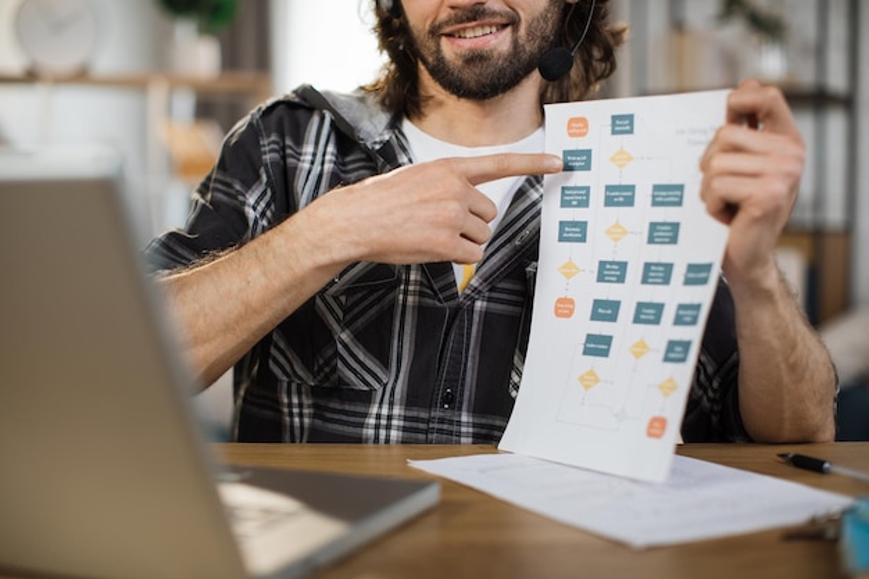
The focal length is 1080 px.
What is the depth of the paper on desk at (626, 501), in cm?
83.1
